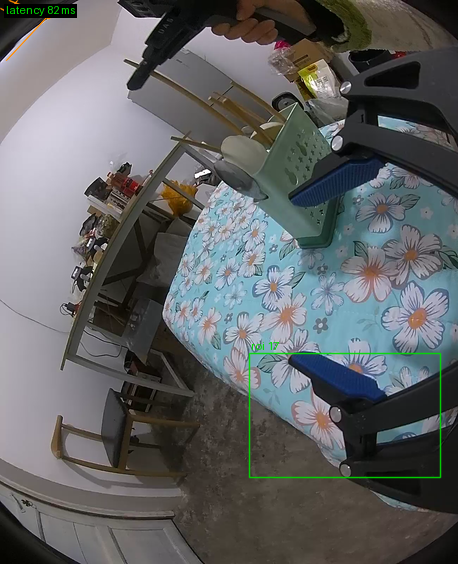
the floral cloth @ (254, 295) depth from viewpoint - 334 millimeters.
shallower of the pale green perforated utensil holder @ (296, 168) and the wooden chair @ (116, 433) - The pale green perforated utensil holder.
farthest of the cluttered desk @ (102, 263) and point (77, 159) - Point (77, 159).
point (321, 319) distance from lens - 228 millimeters.
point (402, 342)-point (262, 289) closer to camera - Point (402, 342).
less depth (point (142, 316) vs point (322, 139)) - Point (322, 139).
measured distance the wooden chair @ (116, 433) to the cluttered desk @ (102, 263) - 750 millimeters.
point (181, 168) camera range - 2035 millimeters.
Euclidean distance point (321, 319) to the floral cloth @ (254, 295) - 128 millimeters.
